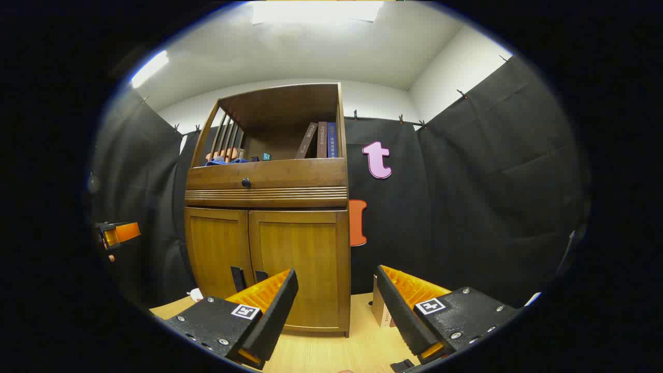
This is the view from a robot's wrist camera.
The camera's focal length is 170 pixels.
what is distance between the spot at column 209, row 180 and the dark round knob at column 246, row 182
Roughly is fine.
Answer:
about 0.16 meters
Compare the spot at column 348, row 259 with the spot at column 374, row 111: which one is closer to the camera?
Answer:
the spot at column 348, row 259
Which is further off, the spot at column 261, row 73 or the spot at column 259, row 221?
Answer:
the spot at column 261, row 73
